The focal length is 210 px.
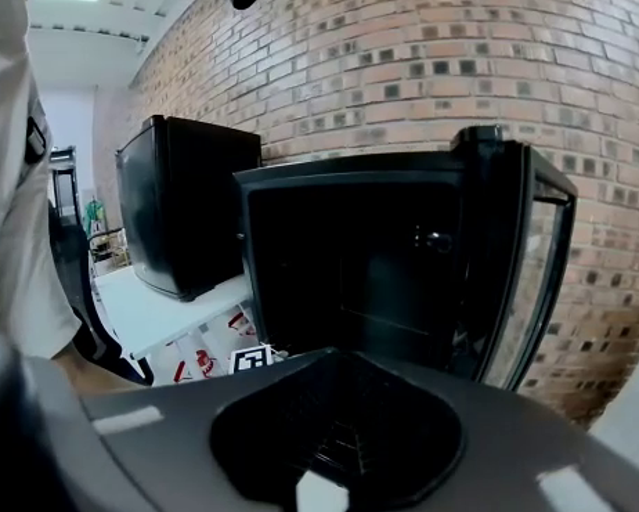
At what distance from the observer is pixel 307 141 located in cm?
62.0

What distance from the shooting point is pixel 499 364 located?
0.415m

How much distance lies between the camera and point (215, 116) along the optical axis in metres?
0.817

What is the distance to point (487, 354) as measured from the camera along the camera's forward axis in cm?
14.3

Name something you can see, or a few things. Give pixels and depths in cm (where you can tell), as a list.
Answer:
- fridge [374, 264]: 54.6 cm
- brick wall [457, 28]

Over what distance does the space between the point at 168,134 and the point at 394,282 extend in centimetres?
67.2

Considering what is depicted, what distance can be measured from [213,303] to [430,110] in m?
0.746

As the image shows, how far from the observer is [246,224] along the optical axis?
1.125 ft

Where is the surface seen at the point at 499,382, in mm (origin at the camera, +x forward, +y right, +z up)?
(402, 488, -361)

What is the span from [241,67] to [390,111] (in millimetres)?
682

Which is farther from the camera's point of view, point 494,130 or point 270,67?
point 270,67

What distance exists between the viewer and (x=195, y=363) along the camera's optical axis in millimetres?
460

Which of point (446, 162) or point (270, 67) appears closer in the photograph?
point (446, 162)

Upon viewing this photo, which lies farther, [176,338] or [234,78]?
[234,78]

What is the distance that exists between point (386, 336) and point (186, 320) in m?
0.543

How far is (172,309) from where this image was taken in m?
0.488

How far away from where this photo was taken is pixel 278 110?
640 millimetres

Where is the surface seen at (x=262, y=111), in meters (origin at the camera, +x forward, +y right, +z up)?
(0.677, -0.225, 0.530)
